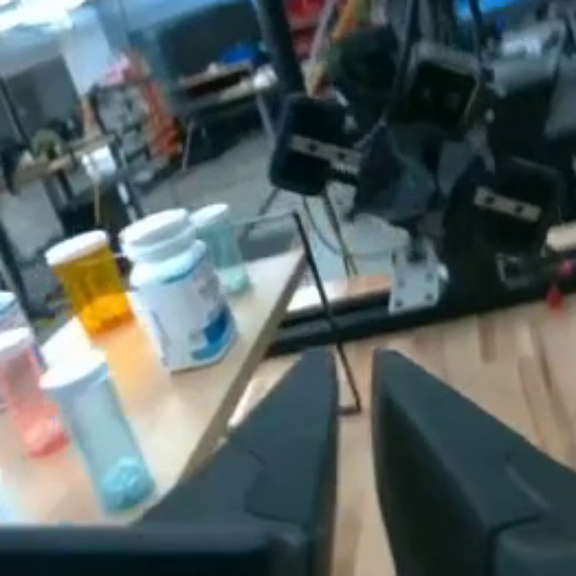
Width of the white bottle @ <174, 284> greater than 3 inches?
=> No.
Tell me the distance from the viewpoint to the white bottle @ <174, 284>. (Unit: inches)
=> 15.0 inches.
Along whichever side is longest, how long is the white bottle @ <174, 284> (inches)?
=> 3.4 inches.
